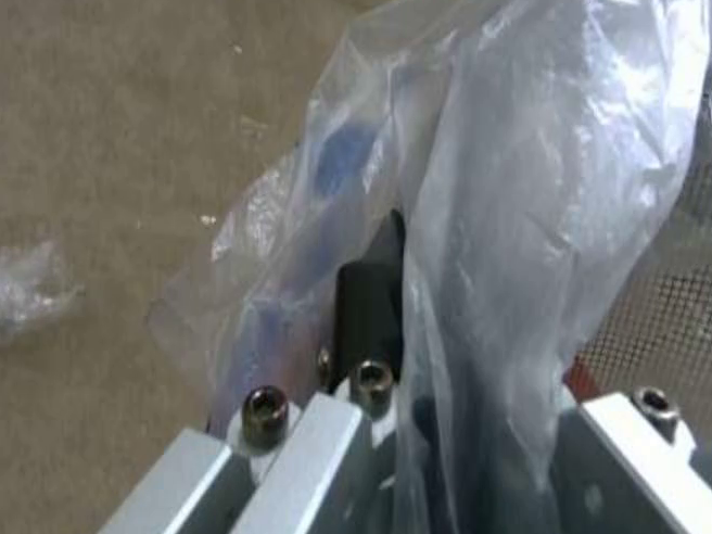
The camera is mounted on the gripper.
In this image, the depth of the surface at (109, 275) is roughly 22.7in.
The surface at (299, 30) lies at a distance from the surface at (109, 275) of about 23.0in.
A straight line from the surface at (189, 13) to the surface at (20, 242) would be 18.0in long.
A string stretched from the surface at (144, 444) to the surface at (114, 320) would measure 4.3in.
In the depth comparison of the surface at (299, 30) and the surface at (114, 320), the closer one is the surface at (114, 320).
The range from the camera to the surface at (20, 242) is 21.6in.
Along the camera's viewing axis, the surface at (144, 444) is 19.9in out.
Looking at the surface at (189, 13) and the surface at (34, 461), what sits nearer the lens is the surface at (34, 461).
